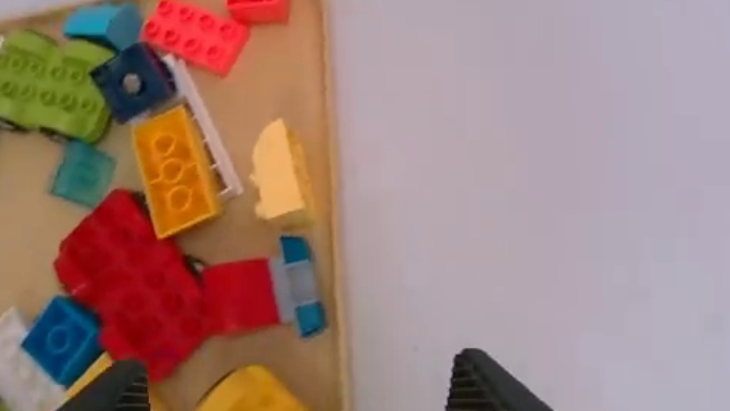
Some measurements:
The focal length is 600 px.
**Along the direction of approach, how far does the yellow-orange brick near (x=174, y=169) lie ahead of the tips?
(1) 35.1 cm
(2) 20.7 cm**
2

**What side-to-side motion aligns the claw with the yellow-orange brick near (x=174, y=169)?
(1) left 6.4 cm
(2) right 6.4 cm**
1

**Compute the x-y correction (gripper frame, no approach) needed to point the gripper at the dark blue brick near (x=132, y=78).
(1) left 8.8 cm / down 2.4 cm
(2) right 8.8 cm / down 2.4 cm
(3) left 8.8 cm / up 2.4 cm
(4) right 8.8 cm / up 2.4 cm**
1

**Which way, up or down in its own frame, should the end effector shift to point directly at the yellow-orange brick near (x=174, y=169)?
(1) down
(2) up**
1

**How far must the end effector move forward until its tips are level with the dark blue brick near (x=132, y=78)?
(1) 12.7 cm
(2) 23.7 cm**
2

